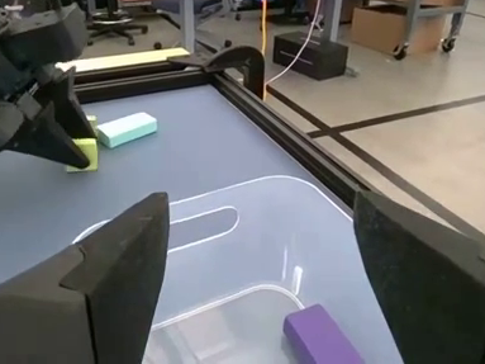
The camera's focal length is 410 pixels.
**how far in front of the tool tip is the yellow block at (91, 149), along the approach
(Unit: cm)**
26.8 cm.

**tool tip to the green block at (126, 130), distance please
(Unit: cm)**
34.5 cm.

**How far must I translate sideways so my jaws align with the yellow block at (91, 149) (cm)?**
Left 13.5 cm.

